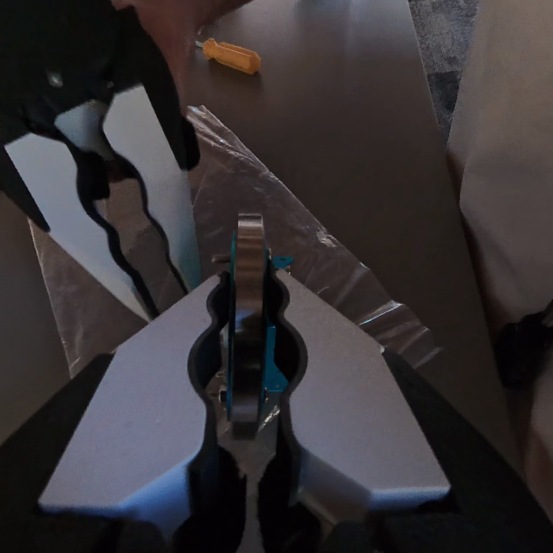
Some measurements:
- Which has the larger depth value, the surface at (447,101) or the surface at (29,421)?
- The surface at (447,101).
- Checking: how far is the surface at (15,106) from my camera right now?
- 0.176 metres.
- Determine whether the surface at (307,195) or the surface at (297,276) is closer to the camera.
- The surface at (297,276).
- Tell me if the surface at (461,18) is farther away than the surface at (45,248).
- Yes.
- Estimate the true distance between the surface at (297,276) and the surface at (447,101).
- 1.639 metres.
